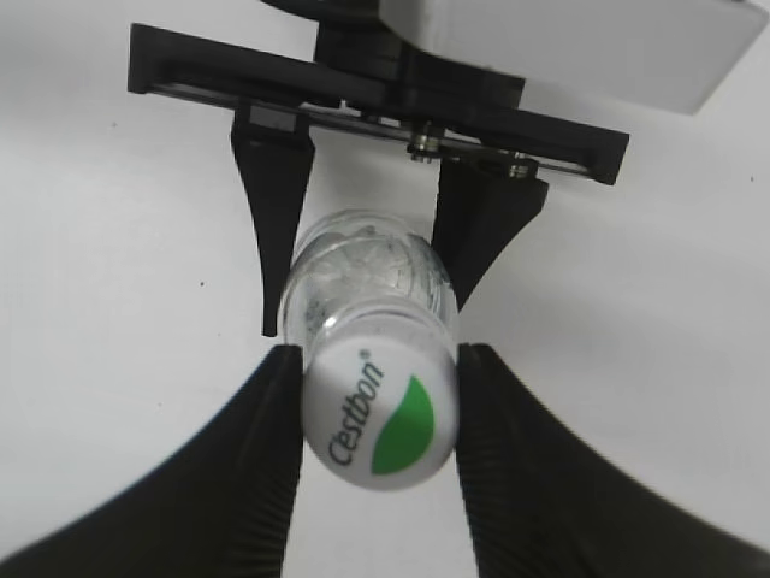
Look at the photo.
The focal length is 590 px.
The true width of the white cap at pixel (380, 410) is 2.9 centimeters.
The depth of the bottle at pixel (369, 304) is 12.1 centimeters.
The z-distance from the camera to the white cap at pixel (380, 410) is 10.6 centimeters.
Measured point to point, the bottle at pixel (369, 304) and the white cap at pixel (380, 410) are 2.4 centimeters apart.
